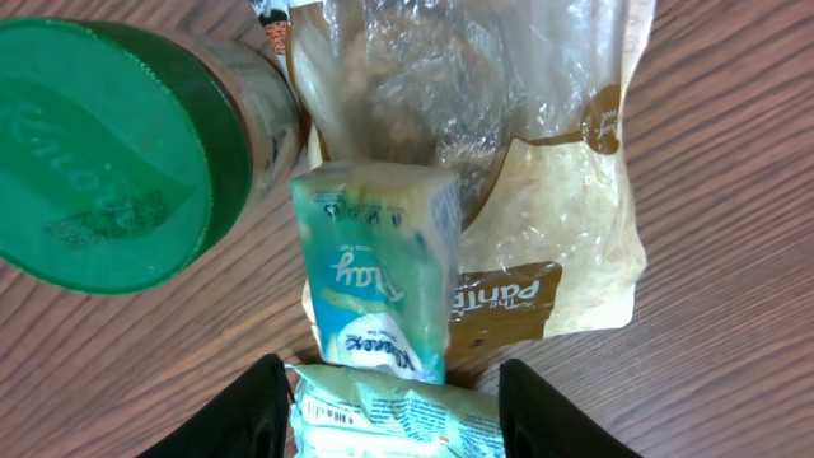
the green packet at (369, 414) fingertip range:
12 cm
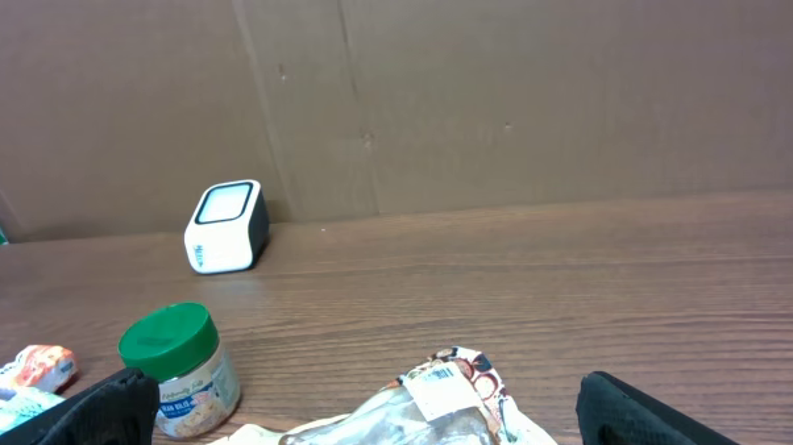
the white label at (441, 390) fingertip range:
21 cm
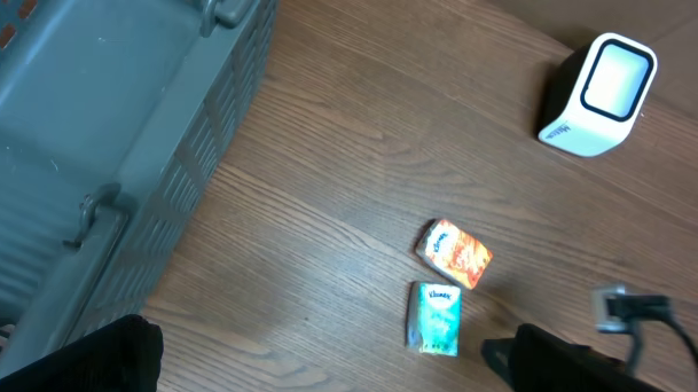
the green packet fingertip range:
34 cm
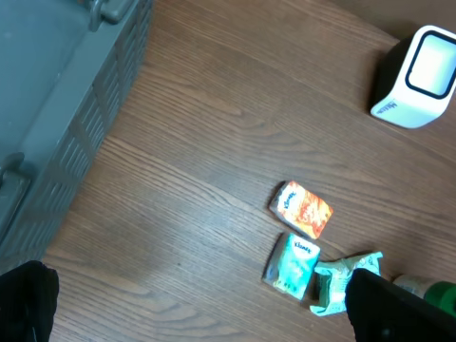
the snack bag at (303, 210) fingertip range:
36 cm
